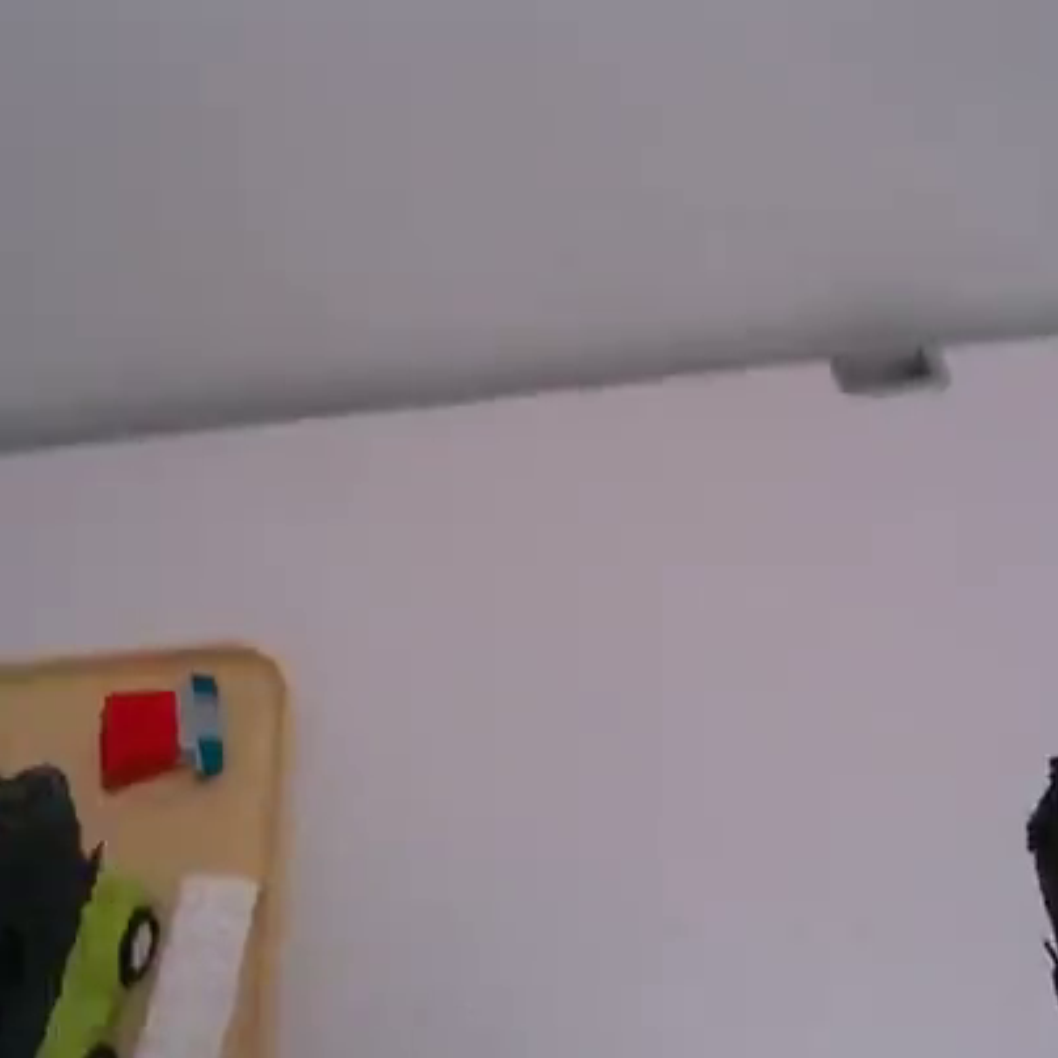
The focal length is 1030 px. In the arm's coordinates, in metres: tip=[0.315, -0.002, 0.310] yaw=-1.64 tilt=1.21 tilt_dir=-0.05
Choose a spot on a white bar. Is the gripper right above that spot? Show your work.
White bar: pixel (200, 970)
Where the gripper would land: below the picture
Error right in the picture ≈ -0.154 m
Error up in the picture ≈ 0.082 m
Picture right, in the arm's axes = (cos(yaw), sin(yaw)) = (cos(-1.64), sin(-1.64)) = (-0.069, -0.998)
Picture up, in the arm's axes = (-sin(yaw), cos(yaw)) = (0.998, -0.069)
Move = error right · picture right + error up · picture up = -0.154 · (-0.069, -0.998) + 0.082 · (0.998, -0.069) = (0.092, 0.148) m
Goal = tip + move = (0.315, -0.002) + (0.092, 0.148) = (0.407, 0.146) m
Length of the move = √(0.092² + 0.148²) = 0.174 m
Lined up (within 0.02 m)? 0.174 ≥ 0.02, so no
